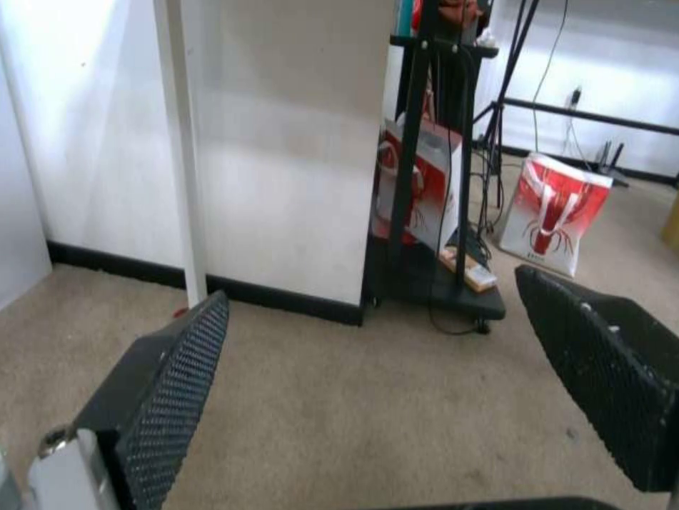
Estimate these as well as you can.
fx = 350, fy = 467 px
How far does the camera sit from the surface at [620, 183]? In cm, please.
Around 242.7 cm.
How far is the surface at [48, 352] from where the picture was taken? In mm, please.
I'd say 757 mm.
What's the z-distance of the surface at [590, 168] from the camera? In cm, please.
Roughly 262.3 cm.
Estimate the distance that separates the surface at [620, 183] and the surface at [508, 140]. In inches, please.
Roughly 30.4 in.
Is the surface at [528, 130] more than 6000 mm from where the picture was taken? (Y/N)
N
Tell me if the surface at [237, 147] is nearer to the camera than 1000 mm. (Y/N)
Y
